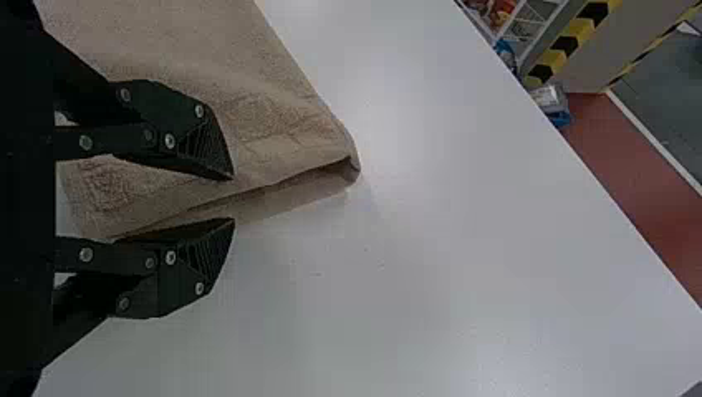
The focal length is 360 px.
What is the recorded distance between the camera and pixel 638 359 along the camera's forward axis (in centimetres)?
25.1

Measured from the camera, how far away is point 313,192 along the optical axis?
0.24m

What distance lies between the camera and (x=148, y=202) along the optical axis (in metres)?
0.20

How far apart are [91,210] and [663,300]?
414 millimetres

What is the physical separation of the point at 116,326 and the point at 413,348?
15.2cm

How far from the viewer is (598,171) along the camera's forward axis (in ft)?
6.43

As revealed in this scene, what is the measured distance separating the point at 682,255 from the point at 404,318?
2224mm

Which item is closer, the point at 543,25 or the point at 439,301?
the point at 439,301

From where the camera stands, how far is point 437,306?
225mm

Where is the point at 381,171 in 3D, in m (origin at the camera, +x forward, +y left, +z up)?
(0.275, -0.019, 0.020)

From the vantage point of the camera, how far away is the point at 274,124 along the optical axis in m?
0.24

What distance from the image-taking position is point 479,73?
1.346 feet

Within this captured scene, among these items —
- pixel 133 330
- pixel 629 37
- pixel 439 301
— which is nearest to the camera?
pixel 133 330

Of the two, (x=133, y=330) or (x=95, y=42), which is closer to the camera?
(x=133, y=330)

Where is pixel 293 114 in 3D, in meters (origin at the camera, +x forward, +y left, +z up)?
(0.248, 0.043, 0.057)

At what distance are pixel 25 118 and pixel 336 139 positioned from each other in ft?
0.55

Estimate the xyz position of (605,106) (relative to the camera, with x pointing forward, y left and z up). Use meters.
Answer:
(2.474, -1.727, 0.629)

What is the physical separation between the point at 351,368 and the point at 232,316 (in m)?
0.07

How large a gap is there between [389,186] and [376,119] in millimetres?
69

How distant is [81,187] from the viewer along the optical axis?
0.625 feet

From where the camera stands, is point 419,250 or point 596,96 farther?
point 596,96

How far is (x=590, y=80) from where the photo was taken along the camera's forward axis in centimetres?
232.5

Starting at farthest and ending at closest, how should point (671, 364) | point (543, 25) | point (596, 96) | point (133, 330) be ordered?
point (596, 96) > point (543, 25) > point (671, 364) > point (133, 330)
